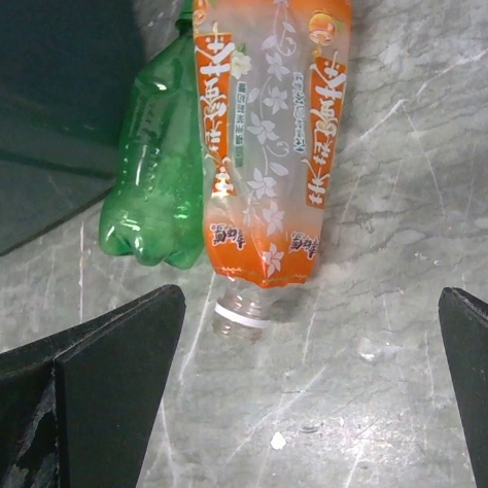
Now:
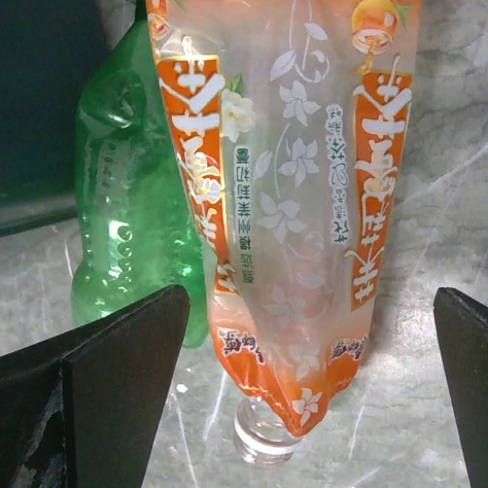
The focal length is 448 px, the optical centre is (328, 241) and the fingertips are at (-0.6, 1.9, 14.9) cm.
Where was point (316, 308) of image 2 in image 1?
[282, 187]
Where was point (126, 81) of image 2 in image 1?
[170, 62]
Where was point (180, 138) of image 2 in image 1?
[204, 80]
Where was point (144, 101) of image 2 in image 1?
[181, 73]
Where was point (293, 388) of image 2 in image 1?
[264, 242]
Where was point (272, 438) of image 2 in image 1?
[245, 310]
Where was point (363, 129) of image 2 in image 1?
[316, 91]
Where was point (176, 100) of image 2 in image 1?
[204, 57]
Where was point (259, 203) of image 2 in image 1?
[250, 117]
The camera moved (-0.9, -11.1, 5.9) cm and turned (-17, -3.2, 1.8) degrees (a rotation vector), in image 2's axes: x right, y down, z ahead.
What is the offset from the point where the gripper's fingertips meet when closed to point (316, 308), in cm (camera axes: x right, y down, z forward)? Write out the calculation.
Match in image 1: (282, 187)
Lens distortion: small
With the camera's turn undone = (282, 187) rotated by (17, 3.2, -1.8) degrees = (301, 45)
Parallax in y = 45 - 308 = -263 px
Pixels from centre = 45 - 241 = -196 px
Depth = (focal length * move down - pixels from centre * move ahead) / parallax = (448 * (-11.1) - (-196) * 5.9) / (-263) = (-4972.8 - (-1156.4)) / (-263) = -3816.4 / (-263) = 14.5 cm
Right of the camera = (x - centre x) * depth / focal length = (316 - 328) * 14.5 / 448 = -0.4 cm
Down from the camera = (y - centre y) * depth / focal length = (308 - 241) * 14.5 / 448 = 2.2 cm
From the fingertips = (right, down, depth) - fingertips = (-0.4, 2.2, 14.5) - (-0.6, 1.9, 14.9) = (0.2, 0.3, -0.4) cm
Would the fingertips close on that exact spot? yes
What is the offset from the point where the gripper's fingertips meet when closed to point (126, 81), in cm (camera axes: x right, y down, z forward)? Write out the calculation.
Match in image 1: (170, 62)
Lens distortion: small
With the camera's turn undone = (170, 62) rotated by (17, 3.2, -1.8) degrees = (163, -107)
Parallax in y = -107 - 81 = -188 px
Pixels from centre = -107 - 241 = -348 px
Depth = (focal length * move down - pixels from centre * move ahead) / parallax = (448 * (-11.1) - (-348) * 5.9) / (-188) = (-4972.8 - (-2053.2)) / (-188) = -2919.6 / (-188) = 15.5 cm
Right of the camera = (x - centre x) * depth / focal length = (126 - 328) * 15.5 / 448 = -7.0 cm
Down from the camera = (y - centre y) * depth / focal length = (81 - 241) * 15.5 / 448 = -5.5 cm
From the fingertips = (right, down, depth) - fingertips = (-7.0, -5.5, 15.5) - (-0.6, 1.9, 14.9) = (-6.4, -7.4, 0.6) cm
Would the fingertips close on that exact spot? no
